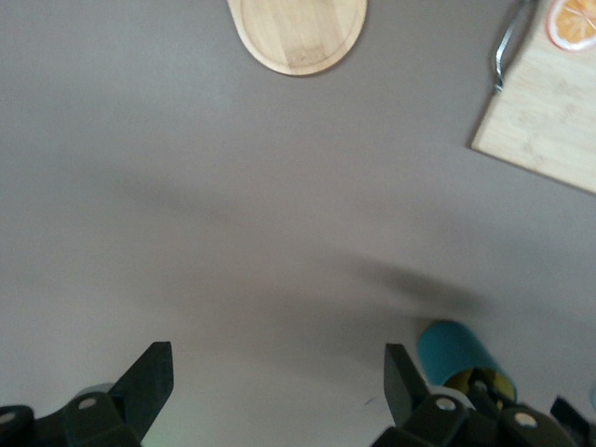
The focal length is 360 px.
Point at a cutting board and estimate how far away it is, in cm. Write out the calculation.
Position in the image: (299, 37)
Opposite edges: (240, 37), (357, 37)
Size in pixels = 357 - 240 = 117 px
Physical size ≈ 12.4 cm
Depth = focal length * physical size / size in pixels = 360 * 12.4 / 117 = 38.2 cm
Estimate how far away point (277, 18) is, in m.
0.38
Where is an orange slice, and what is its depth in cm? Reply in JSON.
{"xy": [572, 18], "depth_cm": 34.8}
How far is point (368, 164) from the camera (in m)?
0.41
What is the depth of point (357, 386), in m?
0.49
